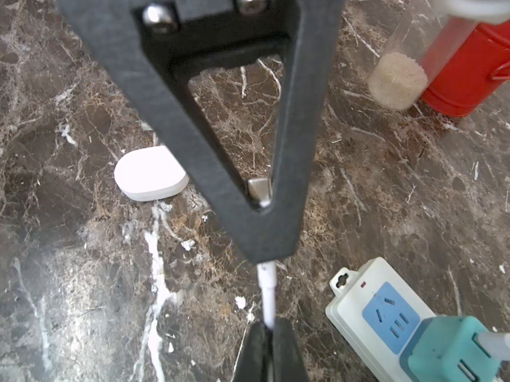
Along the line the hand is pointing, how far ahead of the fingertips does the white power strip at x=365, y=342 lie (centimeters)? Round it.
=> 6
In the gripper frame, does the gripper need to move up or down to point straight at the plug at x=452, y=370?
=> down
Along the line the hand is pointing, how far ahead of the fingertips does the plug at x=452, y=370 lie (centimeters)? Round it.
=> 3
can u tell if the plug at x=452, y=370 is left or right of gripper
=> right
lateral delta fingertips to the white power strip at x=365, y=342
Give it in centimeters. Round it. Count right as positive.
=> +7
